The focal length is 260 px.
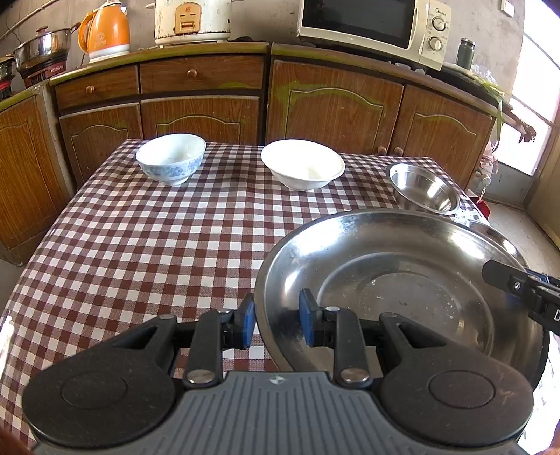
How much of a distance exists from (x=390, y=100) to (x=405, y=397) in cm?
77.7

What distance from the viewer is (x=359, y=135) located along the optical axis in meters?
0.705

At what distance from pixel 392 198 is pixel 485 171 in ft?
2.679

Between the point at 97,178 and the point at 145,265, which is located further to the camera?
the point at 97,178

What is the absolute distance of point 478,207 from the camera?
3.345 feet

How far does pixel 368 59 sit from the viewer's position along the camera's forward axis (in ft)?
1.796

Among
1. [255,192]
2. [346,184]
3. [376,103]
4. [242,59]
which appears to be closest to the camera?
[255,192]

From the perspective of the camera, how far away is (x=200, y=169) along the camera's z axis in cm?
50.2

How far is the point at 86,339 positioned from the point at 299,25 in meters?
0.845

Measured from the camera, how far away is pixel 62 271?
279mm

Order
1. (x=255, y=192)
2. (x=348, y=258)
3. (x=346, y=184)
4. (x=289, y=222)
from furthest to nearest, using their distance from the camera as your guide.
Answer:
(x=346, y=184) → (x=255, y=192) → (x=289, y=222) → (x=348, y=258)

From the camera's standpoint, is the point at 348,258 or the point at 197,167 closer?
the point at 348,258

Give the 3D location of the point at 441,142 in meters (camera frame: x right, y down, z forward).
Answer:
(0.530, -0.316, 0.691)

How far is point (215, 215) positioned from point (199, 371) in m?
0.356

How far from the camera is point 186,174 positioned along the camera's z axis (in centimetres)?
42.1

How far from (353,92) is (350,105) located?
40 millimetres

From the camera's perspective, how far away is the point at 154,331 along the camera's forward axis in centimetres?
8.4

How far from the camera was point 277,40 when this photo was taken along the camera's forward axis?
882 mm

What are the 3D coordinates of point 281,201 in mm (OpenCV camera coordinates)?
(4, -64, 445)

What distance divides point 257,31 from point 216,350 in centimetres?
120.6

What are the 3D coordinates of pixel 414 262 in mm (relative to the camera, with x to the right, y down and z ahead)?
(117, 20, 205)

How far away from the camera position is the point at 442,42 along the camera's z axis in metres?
0.516

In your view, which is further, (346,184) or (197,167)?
(346,184)
